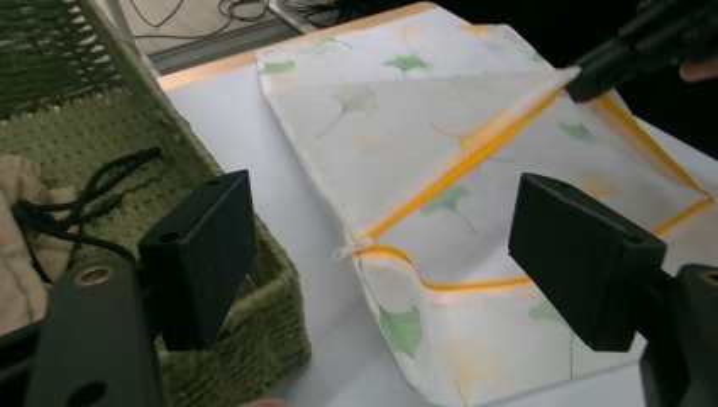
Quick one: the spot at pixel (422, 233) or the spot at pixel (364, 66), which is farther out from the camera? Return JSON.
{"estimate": "spot at pixel (364, 66)"}
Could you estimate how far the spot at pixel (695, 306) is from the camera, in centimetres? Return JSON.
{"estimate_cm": 6.2}
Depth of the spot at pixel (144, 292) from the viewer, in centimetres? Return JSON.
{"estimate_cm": 7.1}
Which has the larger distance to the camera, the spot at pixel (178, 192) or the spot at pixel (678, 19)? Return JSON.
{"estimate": "spot at pixel (178, 192)"}
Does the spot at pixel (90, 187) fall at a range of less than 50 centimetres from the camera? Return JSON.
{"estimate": true}
